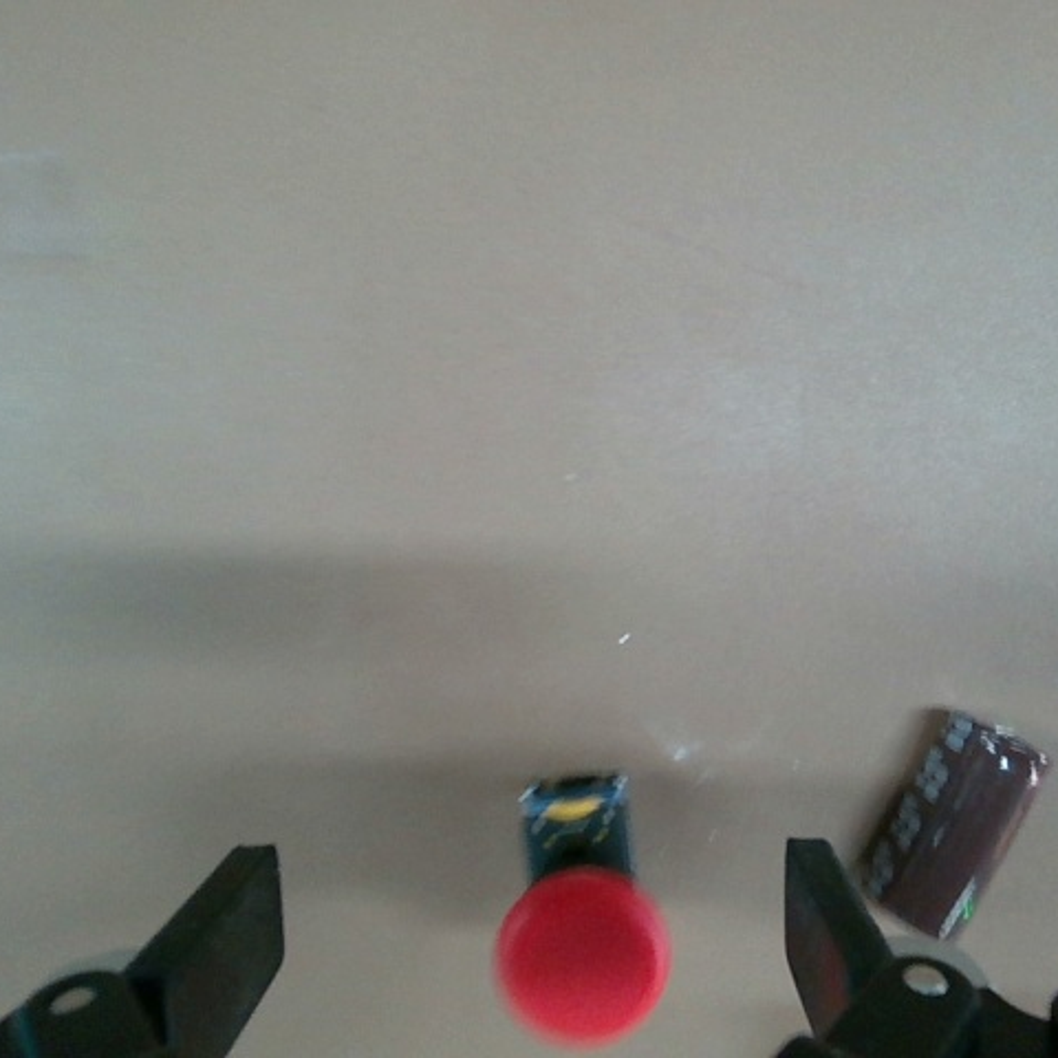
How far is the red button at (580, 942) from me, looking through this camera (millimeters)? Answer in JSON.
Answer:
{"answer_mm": 185}
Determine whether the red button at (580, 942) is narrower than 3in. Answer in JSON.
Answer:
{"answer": true}
